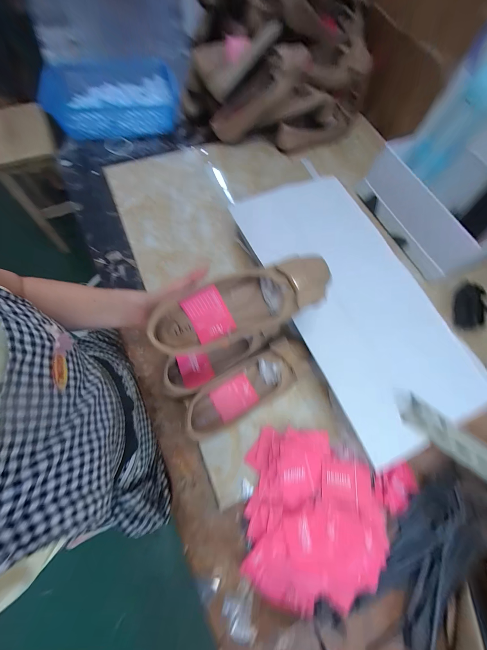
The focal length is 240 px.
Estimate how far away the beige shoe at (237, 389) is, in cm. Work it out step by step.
Edge pixels: (185, 426), (303, 351)
True span across the view ≈ 23.7 cm
Span in pixels = √((303 - 185)² + (426 - 351)²) = 140 px
Depth = focal length · true span / span in pixels = 240 · 23.7 / 140 = 40.6 cm
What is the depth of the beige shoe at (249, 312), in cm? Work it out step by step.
Edge pixels: (147, 335), (330, 276)
True span across the view ≈ 25.8 cm
Span in pixels = √((330 - 147)² + (335 - 276)²) = 192 px
Depth = focal length · true span / span in pixels = 240 · 25.8 / 192 = 32.2 cm
